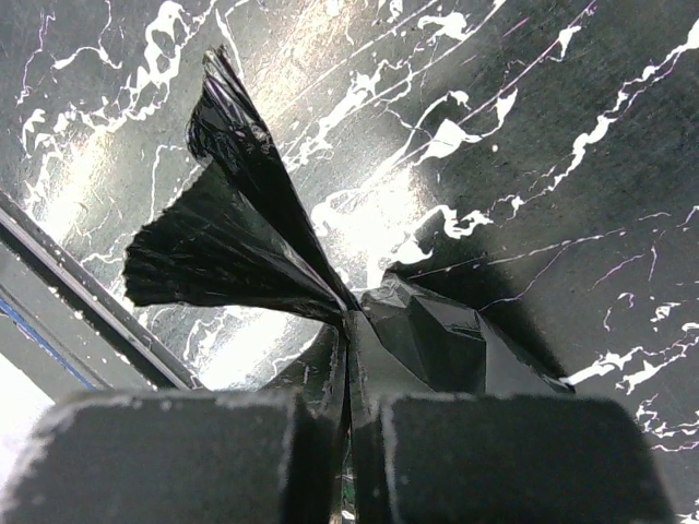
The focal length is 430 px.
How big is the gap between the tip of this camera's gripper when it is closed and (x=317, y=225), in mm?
106

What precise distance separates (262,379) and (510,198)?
20.9cm

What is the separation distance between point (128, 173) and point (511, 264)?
23.8 centimetres

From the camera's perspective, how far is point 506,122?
0.636 feet

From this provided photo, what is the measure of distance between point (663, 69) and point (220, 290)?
0.620ft

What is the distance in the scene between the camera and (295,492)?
1.51 inches

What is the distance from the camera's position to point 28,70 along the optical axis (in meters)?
0.262

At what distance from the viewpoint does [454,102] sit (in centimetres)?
19.7

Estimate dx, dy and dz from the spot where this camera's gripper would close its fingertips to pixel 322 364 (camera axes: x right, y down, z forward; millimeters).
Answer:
(-5, 2, -55)

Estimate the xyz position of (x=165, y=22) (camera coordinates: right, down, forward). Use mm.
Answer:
(-100, -129, 224)

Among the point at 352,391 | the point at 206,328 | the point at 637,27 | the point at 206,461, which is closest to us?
the point at 206,461

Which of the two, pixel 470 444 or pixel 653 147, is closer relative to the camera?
pixel 470 444

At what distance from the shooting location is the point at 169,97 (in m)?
0.240

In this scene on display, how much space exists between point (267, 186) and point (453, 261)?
0.144 metres

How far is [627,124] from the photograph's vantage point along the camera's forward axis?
0.590 feet

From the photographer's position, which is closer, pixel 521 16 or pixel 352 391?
pixel 352 391

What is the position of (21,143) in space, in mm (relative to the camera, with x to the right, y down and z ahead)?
(-227, -84, 288)

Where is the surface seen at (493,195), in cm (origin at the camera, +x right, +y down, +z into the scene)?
(6.8, -3.4, 20.8)

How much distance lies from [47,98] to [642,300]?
0.361 meters

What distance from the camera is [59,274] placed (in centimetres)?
33.7

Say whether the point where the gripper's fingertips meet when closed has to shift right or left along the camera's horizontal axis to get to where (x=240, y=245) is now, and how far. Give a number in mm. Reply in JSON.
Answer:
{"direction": "left", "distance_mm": 25}

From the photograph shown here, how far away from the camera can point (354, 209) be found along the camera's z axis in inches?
9.19

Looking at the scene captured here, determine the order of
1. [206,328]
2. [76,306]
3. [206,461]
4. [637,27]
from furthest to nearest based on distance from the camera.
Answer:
[76,306], [206,328], [637,27], [206,461]

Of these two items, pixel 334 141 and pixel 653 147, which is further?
pixel 334 141

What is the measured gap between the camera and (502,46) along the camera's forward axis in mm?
182

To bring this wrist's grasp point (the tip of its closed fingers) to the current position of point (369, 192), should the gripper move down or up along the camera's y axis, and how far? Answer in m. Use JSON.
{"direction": "up", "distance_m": 0.058}

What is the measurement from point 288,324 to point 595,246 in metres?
0.182
